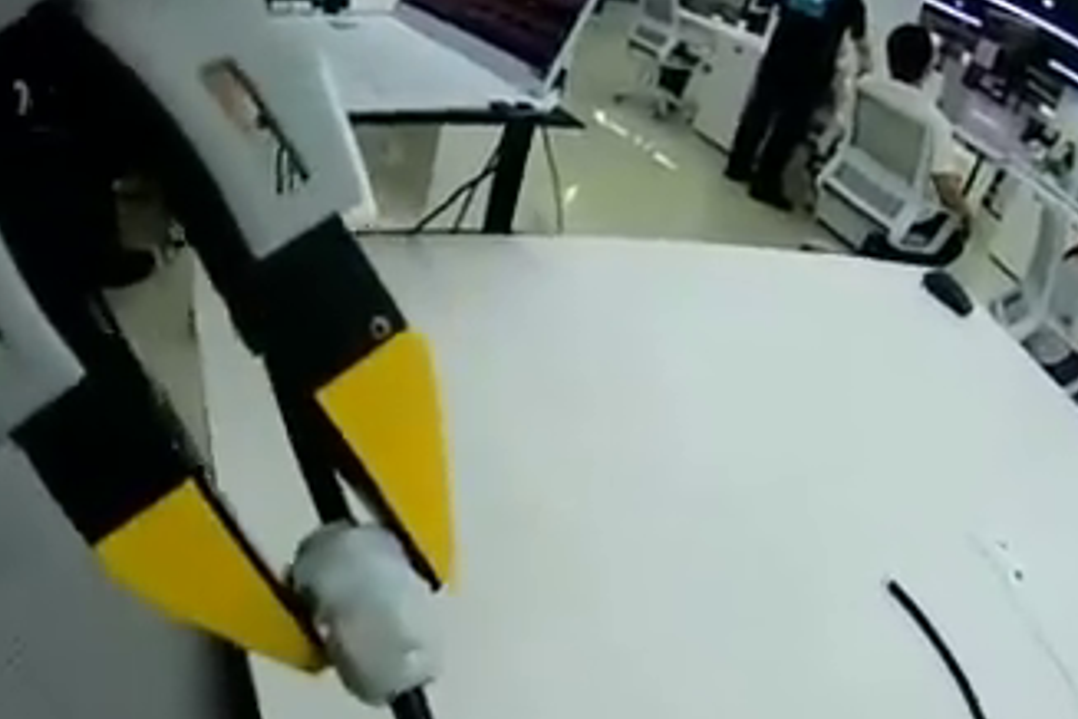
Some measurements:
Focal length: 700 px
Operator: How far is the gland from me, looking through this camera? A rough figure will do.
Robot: 4 inches.
